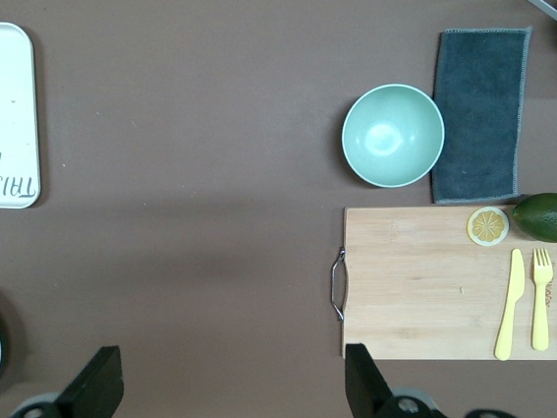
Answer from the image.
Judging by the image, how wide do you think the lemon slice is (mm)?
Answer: 58 mm.
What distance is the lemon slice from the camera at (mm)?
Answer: 545 mm.
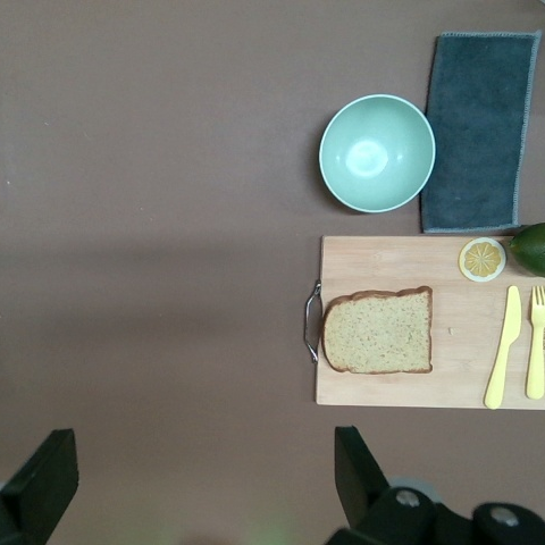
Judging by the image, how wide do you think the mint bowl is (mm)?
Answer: 133 mm.
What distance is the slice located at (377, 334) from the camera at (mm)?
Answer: 575 mm.
